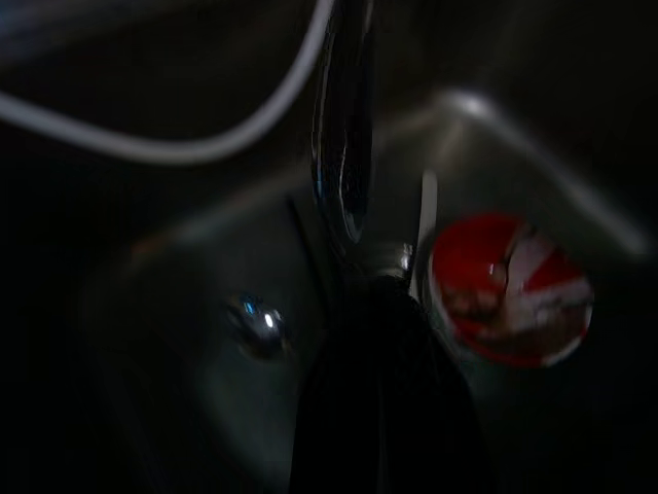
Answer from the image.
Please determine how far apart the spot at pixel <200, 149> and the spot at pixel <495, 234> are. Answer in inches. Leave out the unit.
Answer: 9
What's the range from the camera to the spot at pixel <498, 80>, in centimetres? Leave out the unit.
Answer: 42
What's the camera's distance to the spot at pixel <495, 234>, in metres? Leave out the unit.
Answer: 0.33
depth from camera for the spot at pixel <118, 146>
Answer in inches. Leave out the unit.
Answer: 9
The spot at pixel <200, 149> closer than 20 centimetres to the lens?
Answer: Nope.
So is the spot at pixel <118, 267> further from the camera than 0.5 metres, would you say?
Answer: Nope.
